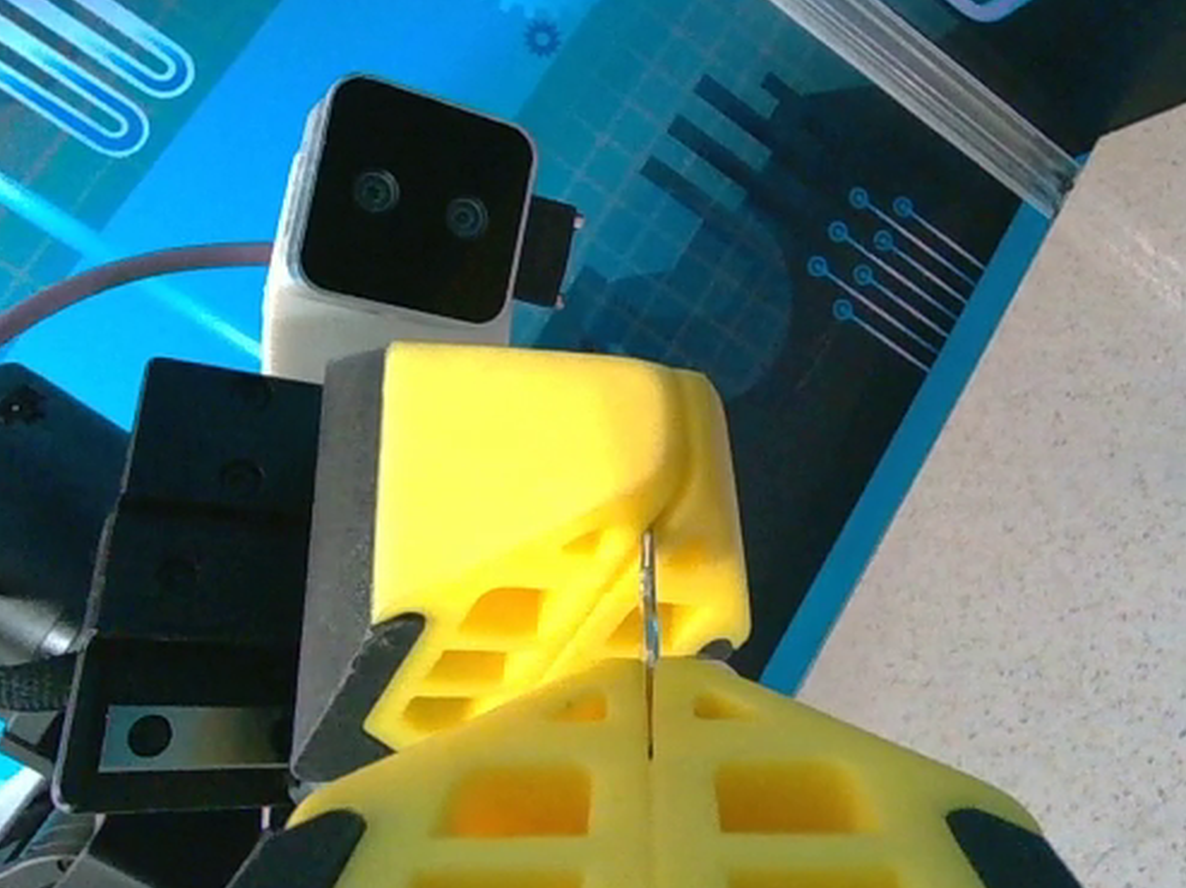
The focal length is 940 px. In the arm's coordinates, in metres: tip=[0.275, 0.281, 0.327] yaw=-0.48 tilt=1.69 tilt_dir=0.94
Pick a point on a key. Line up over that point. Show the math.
Key: at (649, 598)
Spot straight below the gripper: below the picture
Gap right in the picture ≈ 0.006 m
Gap up in the picture ≈ 0.009 m
Picture right, in the arm's axes = (cos(yaw), sin(yaw)) = (cos(-0.48), sin(-0.48)) = (0.887, -0.462)
Picture up, in the arm's axes = (-sin(yaw), cos(yaw)) = (0.462, 0.887)
Move = gap right × picture right + gap up × picture up = 0.006 × (0.887, -0.462) + 0.009 × (0.462, 0.887) = (0.009, 0.005) m
Goal = tip + move = (0.275, 0.281) + (0.009, 0.005) = (0.284, 0.286) m
Length of the move = √(0.009² + 0.005²) = 0.010 m
Lined up before moving (within 0.02 m)? 0.010 < 0.02, so yes
